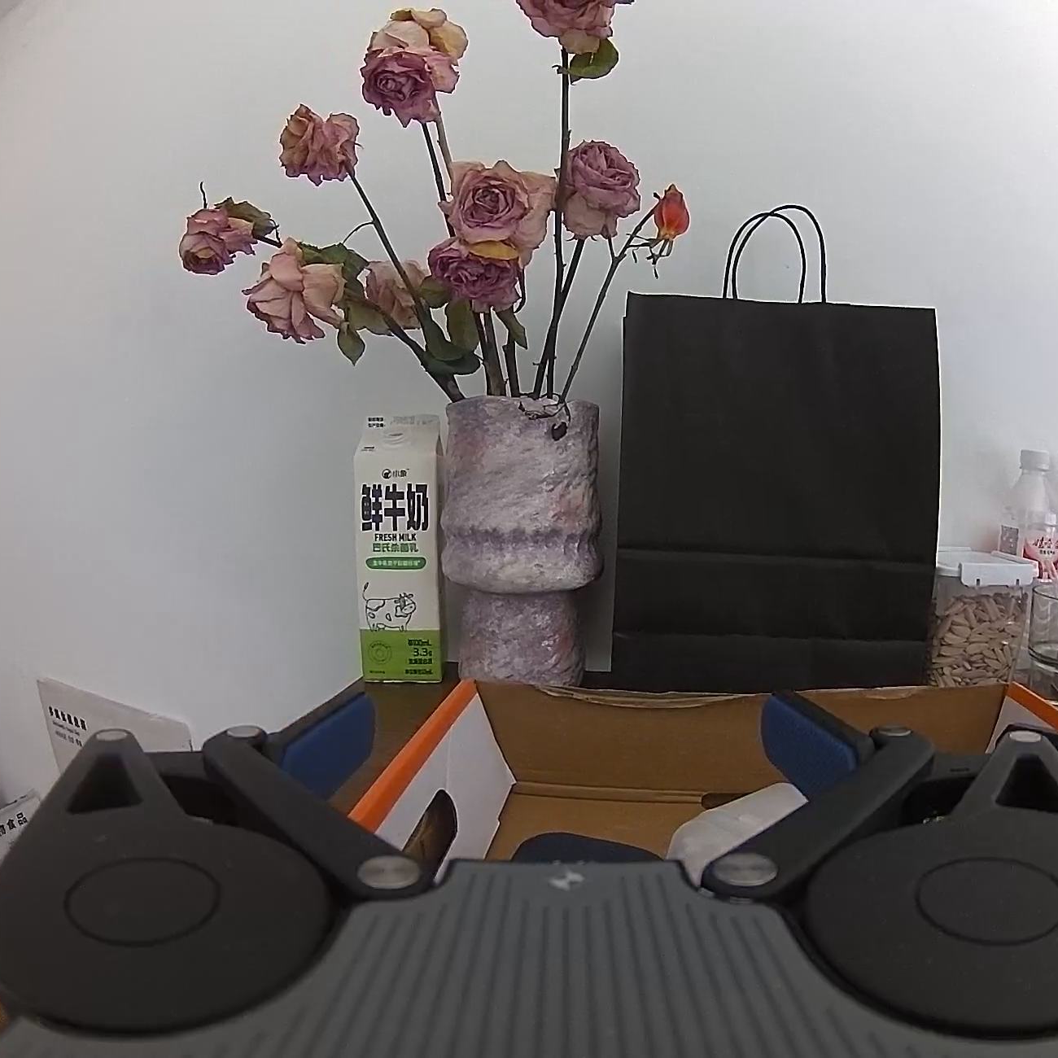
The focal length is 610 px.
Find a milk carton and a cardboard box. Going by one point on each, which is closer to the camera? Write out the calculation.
Milk carton: at (395, 465), depth ≈ 49.3 cm
Cardboard box: at (526, 762), depth ≈ 33.2 cm
Comparison: 33.2 < 49.3
Closer: cardboard box
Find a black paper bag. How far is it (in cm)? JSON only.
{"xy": [779, 472], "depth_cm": 43.5}
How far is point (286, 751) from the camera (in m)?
0.098
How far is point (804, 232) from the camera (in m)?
0.501
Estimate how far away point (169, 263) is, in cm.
61.3
